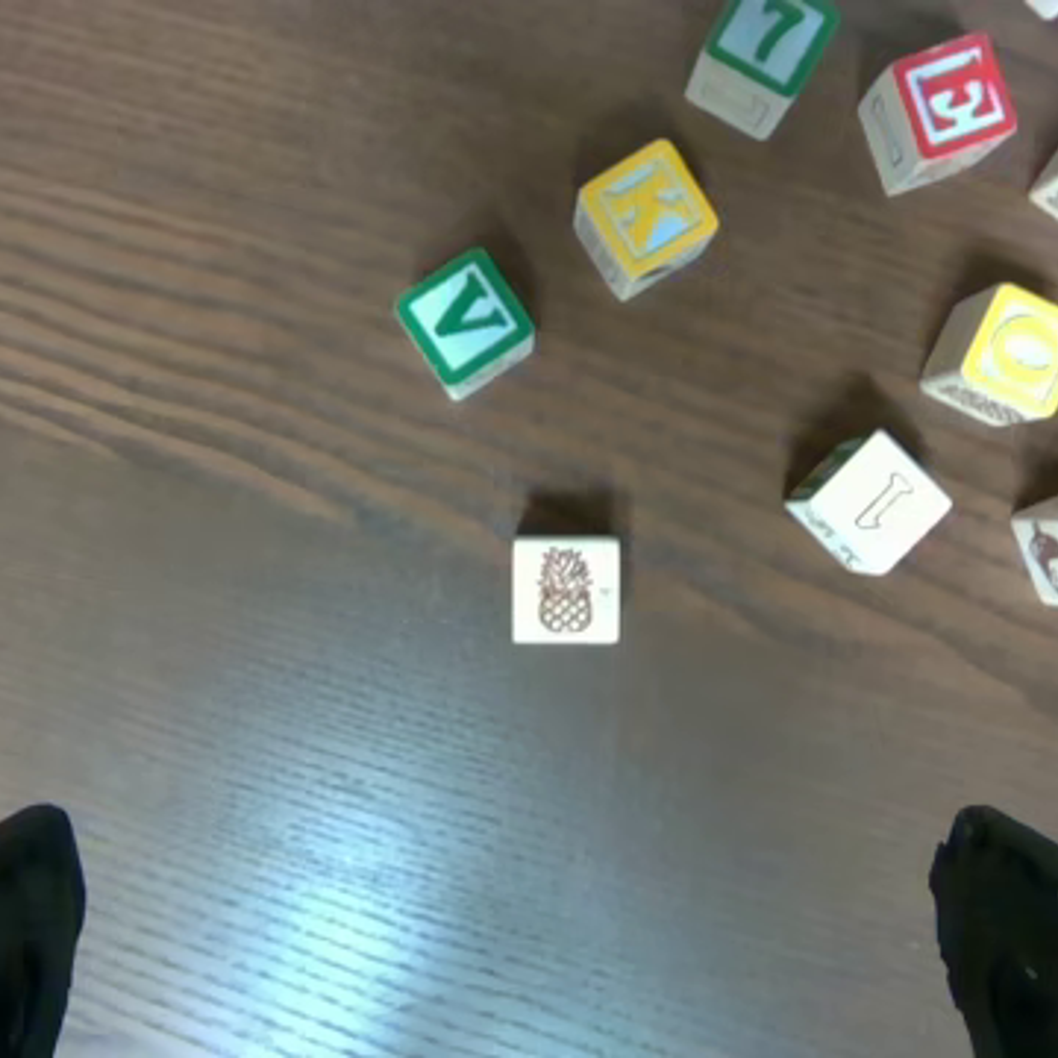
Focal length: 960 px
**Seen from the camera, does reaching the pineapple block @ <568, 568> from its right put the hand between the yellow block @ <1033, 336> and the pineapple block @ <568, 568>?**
yes

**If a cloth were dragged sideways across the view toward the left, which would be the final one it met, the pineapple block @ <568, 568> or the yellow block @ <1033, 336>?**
the pineapple block

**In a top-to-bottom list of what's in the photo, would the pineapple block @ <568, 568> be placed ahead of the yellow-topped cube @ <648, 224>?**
no

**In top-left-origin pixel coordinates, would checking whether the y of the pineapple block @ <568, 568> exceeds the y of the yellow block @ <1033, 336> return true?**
yes

